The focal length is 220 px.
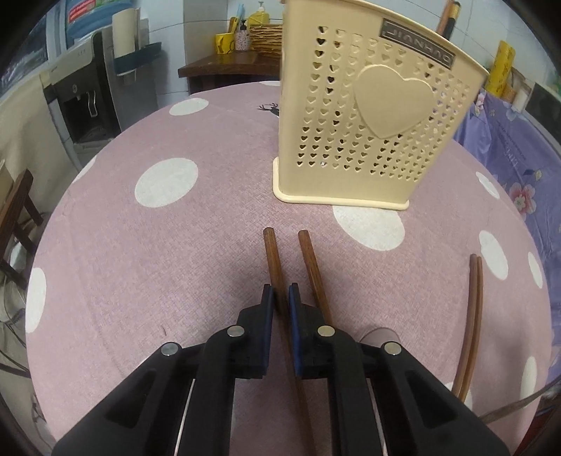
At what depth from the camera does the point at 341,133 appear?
0.122 metres

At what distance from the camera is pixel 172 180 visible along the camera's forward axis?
0.591 feet

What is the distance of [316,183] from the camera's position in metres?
0.160

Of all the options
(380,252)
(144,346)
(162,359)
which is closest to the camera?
(162,359)

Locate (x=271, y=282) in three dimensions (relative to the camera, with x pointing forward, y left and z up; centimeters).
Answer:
(13.3, 0.6, -2.9)

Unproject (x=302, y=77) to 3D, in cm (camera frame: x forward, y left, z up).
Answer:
(9.0, -1.1, 8.3)

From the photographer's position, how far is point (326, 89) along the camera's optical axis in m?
0.098

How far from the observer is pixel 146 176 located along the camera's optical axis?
18.3 cm

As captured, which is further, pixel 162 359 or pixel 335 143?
pixel 335 143

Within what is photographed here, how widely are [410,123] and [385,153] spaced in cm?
3.0

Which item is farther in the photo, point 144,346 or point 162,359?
point 144,346

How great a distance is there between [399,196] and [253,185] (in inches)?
5.18

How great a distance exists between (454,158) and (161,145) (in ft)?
1.522

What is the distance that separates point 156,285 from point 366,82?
178 millimetres

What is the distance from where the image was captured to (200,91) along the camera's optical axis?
63.9 cm

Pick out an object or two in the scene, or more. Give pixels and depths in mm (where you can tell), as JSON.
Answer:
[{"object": "cream utensil basket", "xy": [371, 115], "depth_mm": 107}, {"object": "clear spoon", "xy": [380, 335]}, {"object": "brown wooden chopstick", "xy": [273, 261], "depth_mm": 139}]

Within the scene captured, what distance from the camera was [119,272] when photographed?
4.90 inches

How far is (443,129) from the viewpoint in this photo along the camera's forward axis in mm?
106
